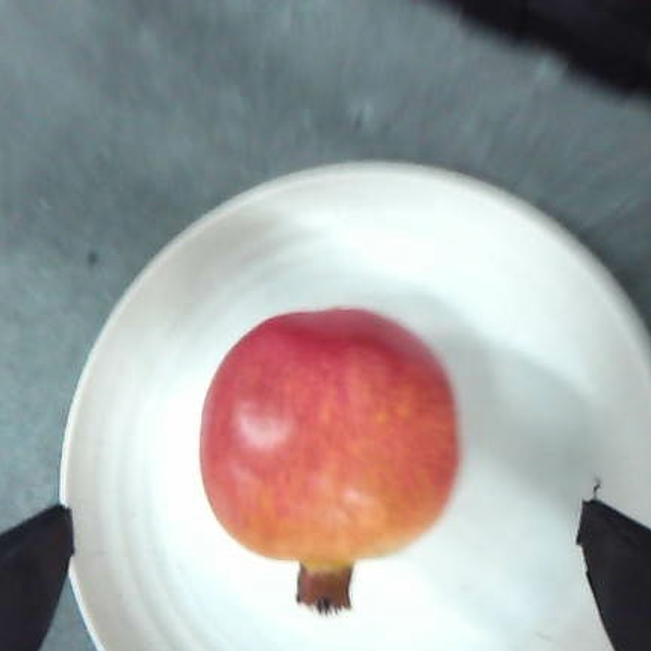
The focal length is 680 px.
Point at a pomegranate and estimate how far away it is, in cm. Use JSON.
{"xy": [329, 447], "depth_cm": 18.4}
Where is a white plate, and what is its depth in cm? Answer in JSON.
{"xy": [470, 627], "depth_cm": 22.1}
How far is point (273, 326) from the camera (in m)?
0.215
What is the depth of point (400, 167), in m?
0.233
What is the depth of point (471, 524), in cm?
22.7
